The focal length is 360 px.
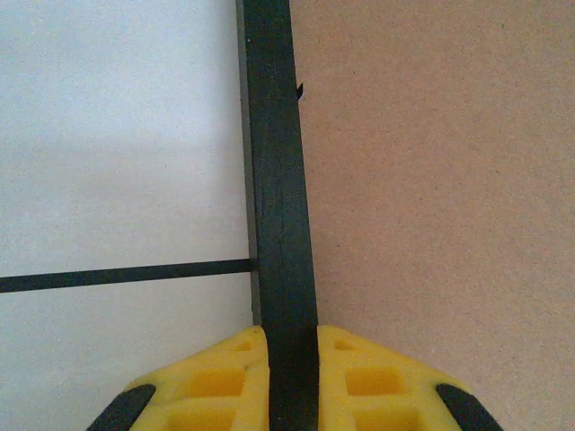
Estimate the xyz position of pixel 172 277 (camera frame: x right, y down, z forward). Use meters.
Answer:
(-0.032, 0.017, 0.100)

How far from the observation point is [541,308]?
0.129 m

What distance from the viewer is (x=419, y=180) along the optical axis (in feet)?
0.419

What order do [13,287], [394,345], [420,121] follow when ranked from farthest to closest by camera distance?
[420,121] > [394,345] > [13,287]

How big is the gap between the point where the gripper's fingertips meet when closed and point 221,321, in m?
0.021

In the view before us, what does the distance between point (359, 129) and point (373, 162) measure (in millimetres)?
13

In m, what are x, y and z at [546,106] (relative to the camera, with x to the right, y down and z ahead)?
(0.112, -0.048, 0.151)

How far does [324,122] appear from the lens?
12.3 cm

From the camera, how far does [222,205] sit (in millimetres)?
107

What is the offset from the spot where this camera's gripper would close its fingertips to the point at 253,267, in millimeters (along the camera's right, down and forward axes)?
(-10, -20, 5)

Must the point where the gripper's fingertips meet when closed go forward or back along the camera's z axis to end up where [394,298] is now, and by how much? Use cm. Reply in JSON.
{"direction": "forward", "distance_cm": 2.2}

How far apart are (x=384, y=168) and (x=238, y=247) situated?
59 mm

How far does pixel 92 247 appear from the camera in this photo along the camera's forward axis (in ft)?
0.319

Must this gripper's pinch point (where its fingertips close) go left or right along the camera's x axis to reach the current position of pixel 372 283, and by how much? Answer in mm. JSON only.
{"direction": "right", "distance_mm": 27}

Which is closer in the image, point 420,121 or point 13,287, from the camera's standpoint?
point 13,287

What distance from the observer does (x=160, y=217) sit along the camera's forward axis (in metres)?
0.103

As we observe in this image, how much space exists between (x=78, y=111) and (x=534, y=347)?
0.169m

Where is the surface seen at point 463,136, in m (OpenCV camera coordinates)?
(0.069, -0.031, 0.137)

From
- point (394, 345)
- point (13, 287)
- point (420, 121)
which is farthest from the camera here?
point (420, 121)

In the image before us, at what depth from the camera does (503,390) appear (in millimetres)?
118

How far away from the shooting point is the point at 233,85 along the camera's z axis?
11.7 cm

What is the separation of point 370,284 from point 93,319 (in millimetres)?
81

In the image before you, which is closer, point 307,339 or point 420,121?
point 307,339

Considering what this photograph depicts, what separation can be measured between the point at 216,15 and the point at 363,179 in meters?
0.076

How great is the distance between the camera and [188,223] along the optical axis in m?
0.104

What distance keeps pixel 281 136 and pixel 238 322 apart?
55 mm

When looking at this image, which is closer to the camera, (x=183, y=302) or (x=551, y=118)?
(x=183, y=302)
